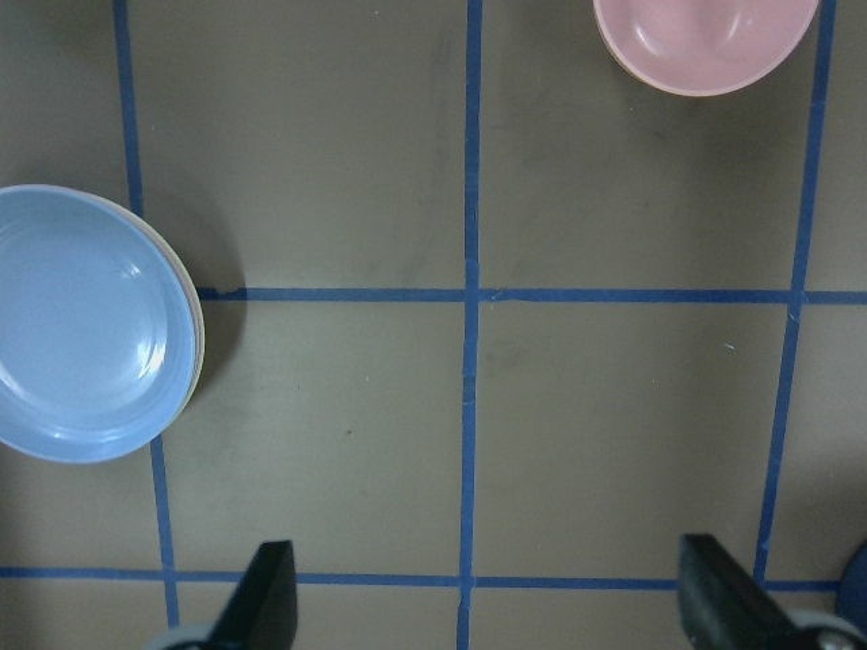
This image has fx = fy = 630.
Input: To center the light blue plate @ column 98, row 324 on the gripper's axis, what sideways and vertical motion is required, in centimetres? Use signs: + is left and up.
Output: [26.7, 3.0]
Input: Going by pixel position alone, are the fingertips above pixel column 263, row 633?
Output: yes
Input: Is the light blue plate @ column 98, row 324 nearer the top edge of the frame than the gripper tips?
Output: yes
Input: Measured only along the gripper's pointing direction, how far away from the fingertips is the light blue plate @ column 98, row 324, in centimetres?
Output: 31.5
